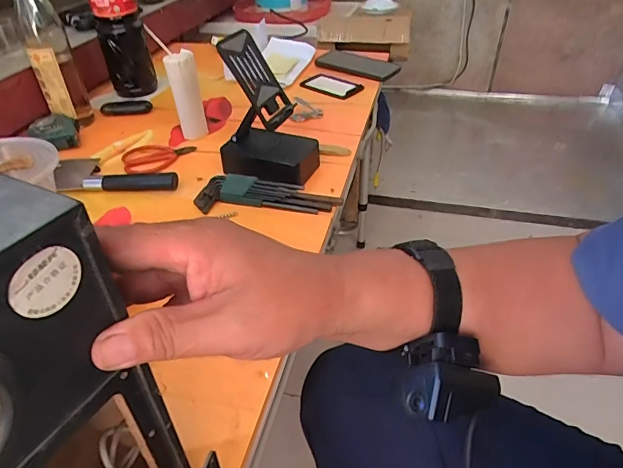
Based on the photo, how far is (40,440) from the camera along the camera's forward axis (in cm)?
18.2

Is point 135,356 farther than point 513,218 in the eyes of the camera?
No

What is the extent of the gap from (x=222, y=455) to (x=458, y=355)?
7.05 inches

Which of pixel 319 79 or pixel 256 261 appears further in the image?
pixel 319 79

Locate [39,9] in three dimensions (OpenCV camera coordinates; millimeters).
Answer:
(-391, -322, 643)

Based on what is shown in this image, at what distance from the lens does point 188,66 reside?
2.064ft

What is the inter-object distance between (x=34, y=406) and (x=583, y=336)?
0.993 ft

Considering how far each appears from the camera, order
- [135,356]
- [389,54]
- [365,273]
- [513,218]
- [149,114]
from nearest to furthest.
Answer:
[135,356] → [365,273] → [149,114] → [389,54] → [513,218]

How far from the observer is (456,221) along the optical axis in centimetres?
134.0

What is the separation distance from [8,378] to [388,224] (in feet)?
4.010

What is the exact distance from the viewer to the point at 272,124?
1.786ft

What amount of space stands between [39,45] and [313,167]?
441 mm

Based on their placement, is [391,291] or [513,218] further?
[513,218]

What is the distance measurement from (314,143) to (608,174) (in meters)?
1.172

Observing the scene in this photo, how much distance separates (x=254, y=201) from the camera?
55.3 cm

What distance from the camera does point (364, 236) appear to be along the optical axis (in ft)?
4.122

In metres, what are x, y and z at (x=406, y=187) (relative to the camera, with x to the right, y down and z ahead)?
(0.308, -0.152, 1.442)

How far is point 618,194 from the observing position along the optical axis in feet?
4.440

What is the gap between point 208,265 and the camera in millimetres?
213

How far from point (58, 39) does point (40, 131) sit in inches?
5.68

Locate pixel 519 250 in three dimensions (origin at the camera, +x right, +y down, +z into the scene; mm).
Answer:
(141, 11, 303)

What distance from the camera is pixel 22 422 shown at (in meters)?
0.172

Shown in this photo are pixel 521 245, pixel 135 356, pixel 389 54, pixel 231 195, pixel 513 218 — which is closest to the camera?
pixel 135 356
